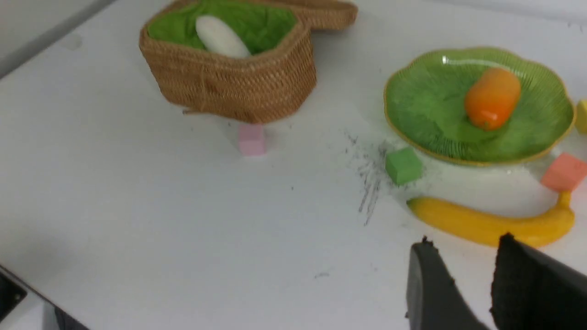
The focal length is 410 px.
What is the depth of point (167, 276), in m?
0.513
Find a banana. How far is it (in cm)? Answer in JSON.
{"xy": [479, 227], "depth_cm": 46.6}
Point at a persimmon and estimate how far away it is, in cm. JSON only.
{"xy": [492, 97], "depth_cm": 55.5}
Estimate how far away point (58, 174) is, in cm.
65.3
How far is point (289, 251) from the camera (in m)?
0.510
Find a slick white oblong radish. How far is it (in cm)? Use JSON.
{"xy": [223, 42], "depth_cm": 63.4}
